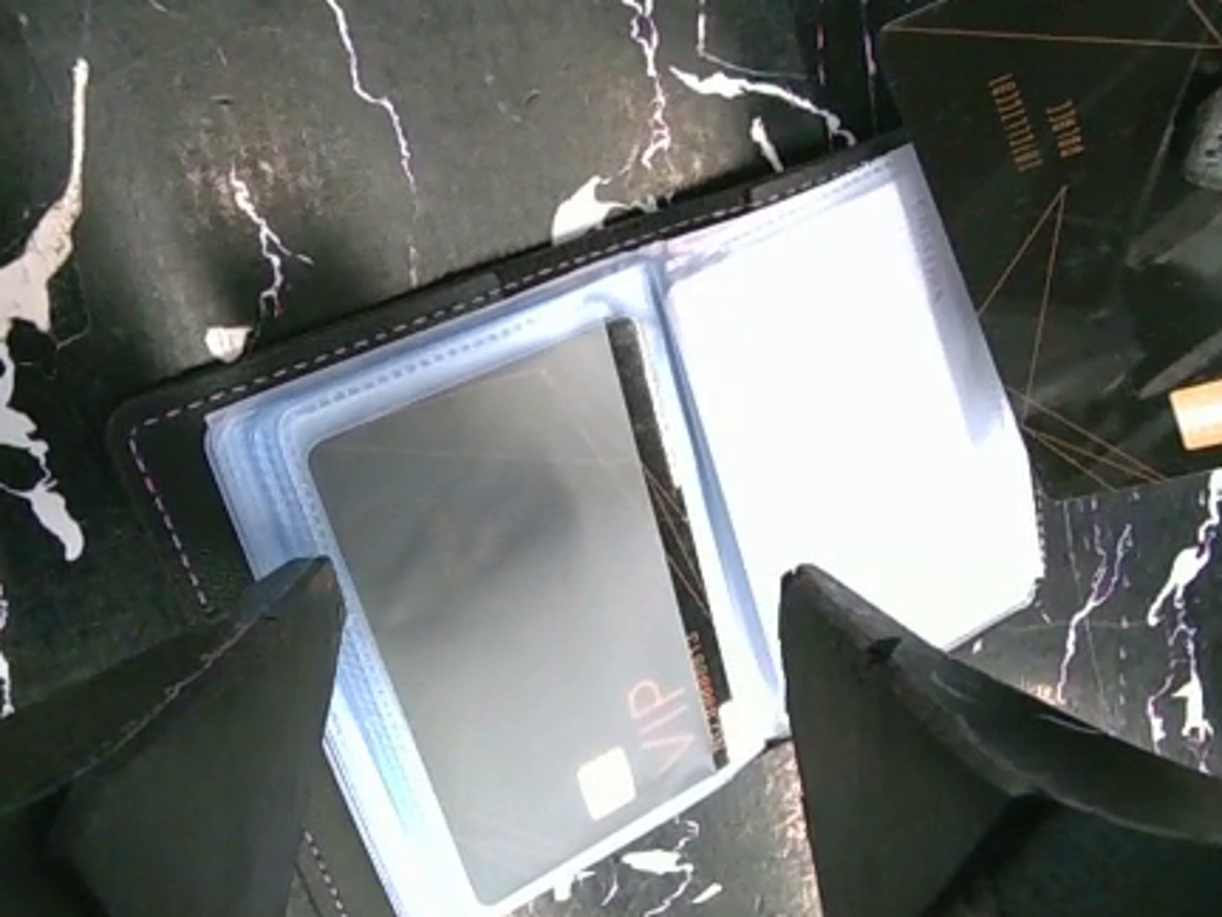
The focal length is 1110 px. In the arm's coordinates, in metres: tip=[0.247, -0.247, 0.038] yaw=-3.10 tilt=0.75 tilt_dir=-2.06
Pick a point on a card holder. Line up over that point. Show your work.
Card holder: pixel (558, 462)
Where the gripper would land: (499, 544)
Offset right in the image: about 0.010 m
Offset up in the image: about 0.013 m
Image right, in the arm's axes = (cos(yaw), sin(yaw)) = (cos(-3.10), sin(-3.10)) = (-0.999, -0.042)
Image up, in the arm's axes = (-sin(yaw), cos(yaw)) = (0.042, -0.999)
Move = offset right * image right + offset up * image up = 0.010 * (-0.999, -0.042) + 0.013 * (0.042, -0.999) = (-0.009, -0.013) m
Goal = tip + move = (0.247, -0.247) + (-0.009, -0.013) = (0.238, -0.260) m
Length of the move = sqrt((-0.009)^2 + (-0.013)^2) = 0.016 m
Lined up to begin with (within 0.02 m)? 0.016 < 0.02, so yes
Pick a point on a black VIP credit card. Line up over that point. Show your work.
Black VIP credit card: pixel (1175, 326)
Where the gripper would land: (499, 544)
Offset right in the image: about 0.095 m
Offset up in the image: about 0.034 m
Image right, in the arm's axes = (cos(yaw), sin(yaw)) = (cos(-3.10), sin(-3.10)) = (-0.999, -0.042)
Image up, in the arm's axes = (-sin(yaw), cos(yaw)) = (0.042, -0.999)
Move = offset right * image right + offset up * image up = 0.095 * (-0.999, -0.042) + 0.034 * (0.042, -0.999) = (-0.093, -0.038) m
Goal = tip + move = (0.247, -0.247) + (-0.093, -0.038) = (0.154, -0.285) m
Length of the move = sqrt((-0.093)^2 + (-0.038)^2) = 0.100 m
Lined up to begin with (within 0.02 m)? 0.100 >= 0.02, so no
